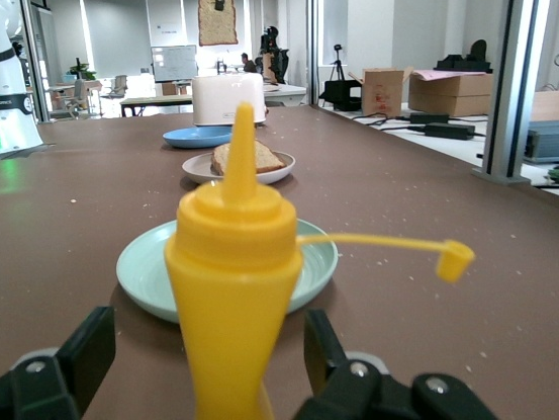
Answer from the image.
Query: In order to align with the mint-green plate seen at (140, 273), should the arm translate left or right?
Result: Left
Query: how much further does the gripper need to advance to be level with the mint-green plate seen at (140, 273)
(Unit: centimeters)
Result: About 18.9 cm
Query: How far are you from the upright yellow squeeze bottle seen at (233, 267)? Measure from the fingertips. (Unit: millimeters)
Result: About 63 mm
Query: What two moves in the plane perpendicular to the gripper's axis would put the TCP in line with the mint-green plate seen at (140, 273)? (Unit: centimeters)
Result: Left: 7.7 cm / down: 4.9 cm
